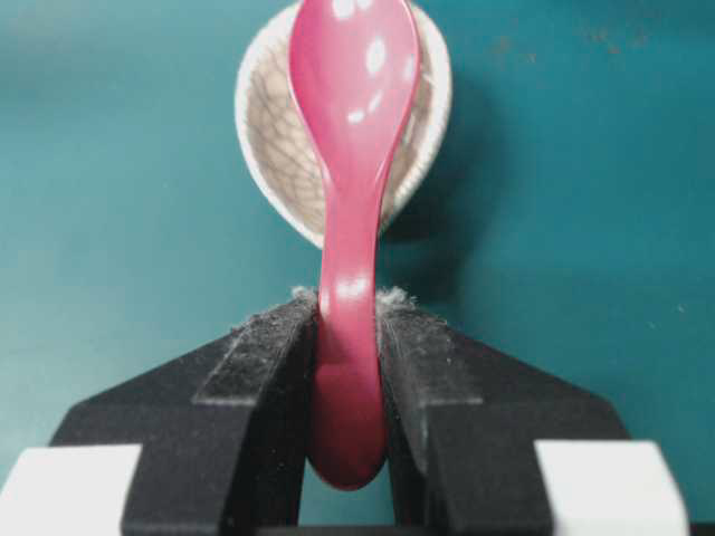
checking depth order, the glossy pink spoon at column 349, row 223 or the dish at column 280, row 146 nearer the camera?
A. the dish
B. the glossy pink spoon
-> B
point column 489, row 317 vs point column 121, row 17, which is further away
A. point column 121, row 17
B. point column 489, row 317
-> A
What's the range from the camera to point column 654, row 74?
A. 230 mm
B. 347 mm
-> A
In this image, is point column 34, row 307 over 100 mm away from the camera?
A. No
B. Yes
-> B
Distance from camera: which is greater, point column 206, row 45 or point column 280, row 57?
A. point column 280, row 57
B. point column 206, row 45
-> B
